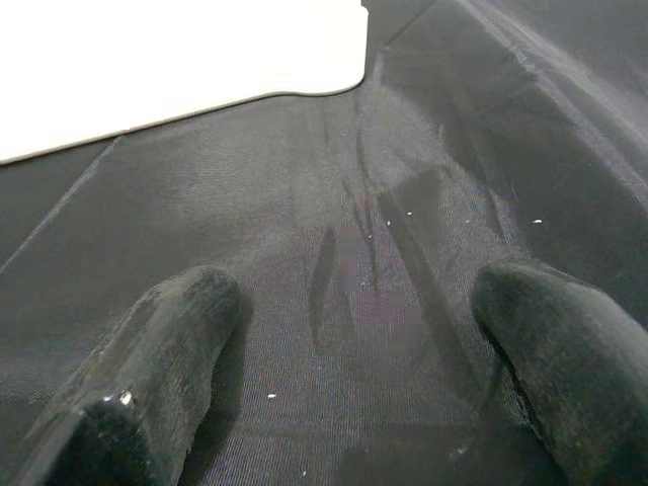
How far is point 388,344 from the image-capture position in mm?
102

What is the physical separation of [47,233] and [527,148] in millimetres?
171

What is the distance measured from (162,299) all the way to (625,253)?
0.12m

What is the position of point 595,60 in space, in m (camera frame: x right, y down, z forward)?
(0.132, -0.085, 0.197)

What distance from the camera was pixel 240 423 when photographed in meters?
0.09

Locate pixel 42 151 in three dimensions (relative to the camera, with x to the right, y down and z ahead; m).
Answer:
(-0.122, -0.037, 0.179)

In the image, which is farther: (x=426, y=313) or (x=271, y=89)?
(x=271, y=89)

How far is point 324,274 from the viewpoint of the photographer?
0.12m

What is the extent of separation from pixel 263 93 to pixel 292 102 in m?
0.01

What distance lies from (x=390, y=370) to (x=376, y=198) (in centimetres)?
6.2

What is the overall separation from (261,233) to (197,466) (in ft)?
0.23

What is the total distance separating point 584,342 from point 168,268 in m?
0.10

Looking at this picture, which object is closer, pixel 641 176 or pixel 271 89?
pixel 641 176

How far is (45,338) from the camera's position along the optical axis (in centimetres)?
10.7

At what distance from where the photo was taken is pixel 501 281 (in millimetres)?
87

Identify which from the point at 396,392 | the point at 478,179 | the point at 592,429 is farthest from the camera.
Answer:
the point at 478,179

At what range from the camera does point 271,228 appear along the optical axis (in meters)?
0.13

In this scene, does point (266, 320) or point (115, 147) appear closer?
point (266, 320)

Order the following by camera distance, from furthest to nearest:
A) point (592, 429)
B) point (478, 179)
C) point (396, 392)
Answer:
point (478, 179) > point (396, 392) > point (592, 429)

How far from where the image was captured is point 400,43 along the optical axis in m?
0.23

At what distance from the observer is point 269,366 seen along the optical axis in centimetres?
10.0

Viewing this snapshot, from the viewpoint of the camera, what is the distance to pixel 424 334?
104 mm

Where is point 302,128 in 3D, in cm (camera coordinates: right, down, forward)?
(-0.9, -4.7, 18.0)
